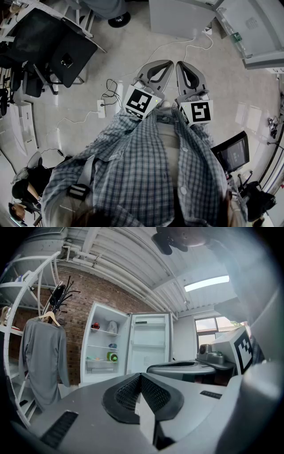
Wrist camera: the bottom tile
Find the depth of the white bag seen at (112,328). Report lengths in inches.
36.9 inches
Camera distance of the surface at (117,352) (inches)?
35.6 inches
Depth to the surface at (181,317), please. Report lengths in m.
2.821 metres
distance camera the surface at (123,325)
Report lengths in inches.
35.5 inches
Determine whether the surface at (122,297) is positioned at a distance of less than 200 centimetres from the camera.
yes
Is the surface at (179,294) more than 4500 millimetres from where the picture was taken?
no
